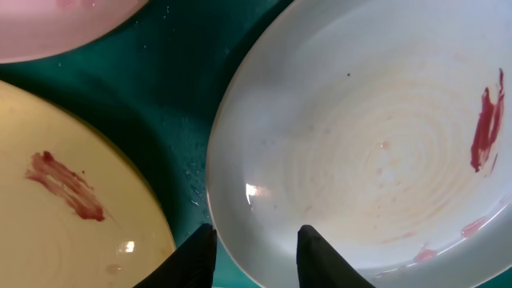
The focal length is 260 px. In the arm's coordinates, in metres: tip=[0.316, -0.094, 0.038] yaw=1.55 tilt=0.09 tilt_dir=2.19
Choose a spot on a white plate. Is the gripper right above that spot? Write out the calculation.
White plate: at (350, 152)
Where the gripper would land: (250, 184)
Gap right in the picture ~ 0.049 m
Gap up in the picture ~ 0.015 m
Picture right, in the arm's axes = (cos(yaw), sin(yaw)) = (cos(1.55), sin(1.55)) = (0.021, 1.000)
Picture up, in the arm's axes = (-sin(yaw), cos(yaw)) = (-1.000, 0.021)
Move = gap right * picture right + gap up * picture up = 0.049 * (0.021, 1.000) + 0.015 * (-1.000, 0.021) = (-0.014, 0.049) m
New position = tip + move = (0.316, -0.094) + (-0.014, 0.049) = (0.302, -0.045) m
Distance to move = sqrt((-0.014)**2 + 0.049**2) = 0.051 m
Lined up (within 0.02 m)? 0.051 >= 0.02, so no
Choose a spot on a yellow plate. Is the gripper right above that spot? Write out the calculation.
Yellow plate: at (86, 237)
Where the gripper would land: (250, 184)
Gap right in the picture ~ -0.084 m
Gap up in the picture ~ -0.028 m
Picture right, in the arm's axes = (cos(yaw), sin(yaw)) = (cos(1.55), sin(1.55)) = (0.021, 1.000)
Picture up, in the arm's axes = (-sin(yaw), cos(yaw)) = (-1.000, 0.021)
Move = gap right * picture right + gap up * picture up = -0.084 * (0.021, 1.000) + (-0.028) * (-1.000, 0.021) = (0.026, -0.085) m
New position = tip + move = (0.316, -0.094) + (0.026, -0.085) = (0.342, -0.179) m
Distance to move = sqrt(0.026**2 + (-0.085)**2) = 0.089 m
Lined up (within 0.02 m)? 0.089 >= 0.02, so no
